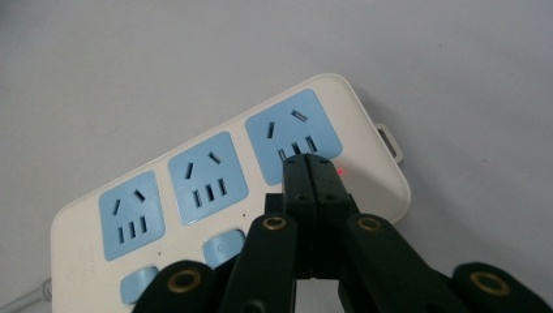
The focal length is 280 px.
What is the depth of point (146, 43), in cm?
21.2
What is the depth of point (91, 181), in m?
0.186
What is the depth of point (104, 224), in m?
0.134
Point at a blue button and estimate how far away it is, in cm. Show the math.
Position in the image: (223, 245)
Endpoints: (205, 257), (243, 235)
Size in pixels = √((243 - 205)² + (257 - 235)²) = 44 px
Real size ≈ 1.8 cm
Distance = focal length × real size / size in pixels = 280 × 1.8 / 44 = 11.5 cm
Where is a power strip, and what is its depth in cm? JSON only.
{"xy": [171, 214], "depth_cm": 12.4}
